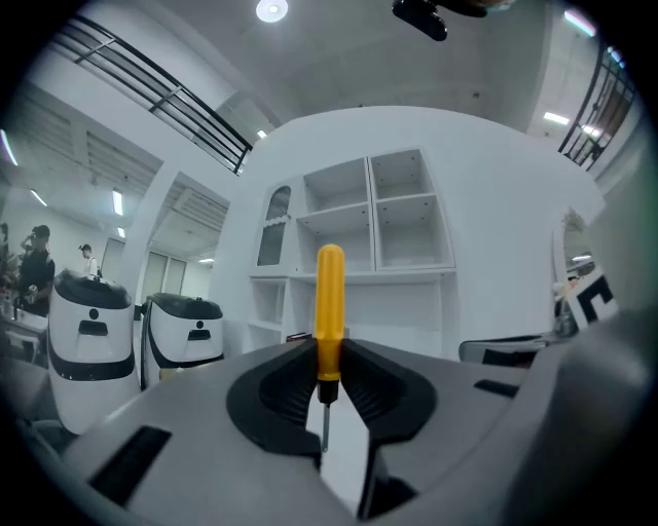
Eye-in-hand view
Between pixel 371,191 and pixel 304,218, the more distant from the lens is pixel 304,218.
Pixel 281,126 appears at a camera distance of 2.11 m.
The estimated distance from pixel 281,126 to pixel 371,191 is 2.66 m.
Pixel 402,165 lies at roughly 0.76 m from the camera.
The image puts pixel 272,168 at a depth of 1.65 m.
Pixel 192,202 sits 2.06 m from the camera.
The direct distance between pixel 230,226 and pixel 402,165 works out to 1.91 m.
